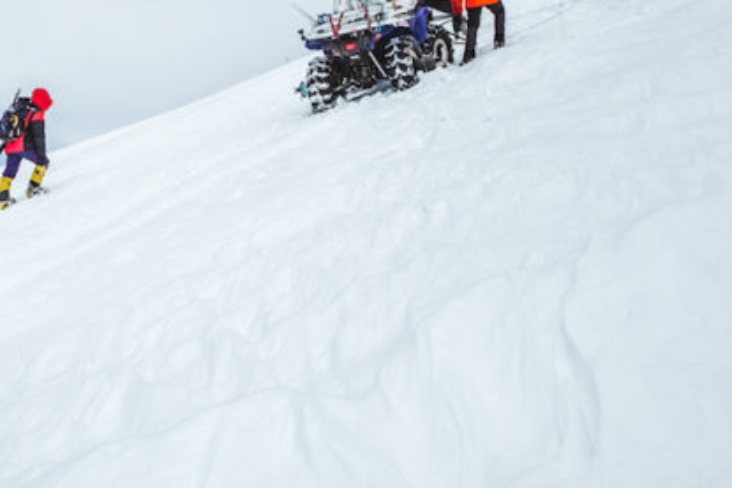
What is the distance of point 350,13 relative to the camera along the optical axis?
1213 centimetres

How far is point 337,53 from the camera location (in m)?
12.2

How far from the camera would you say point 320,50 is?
12.3m

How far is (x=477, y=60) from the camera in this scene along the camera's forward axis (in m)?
11.8

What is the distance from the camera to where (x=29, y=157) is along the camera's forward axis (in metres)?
14.2

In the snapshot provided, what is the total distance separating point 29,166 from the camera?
2285cm
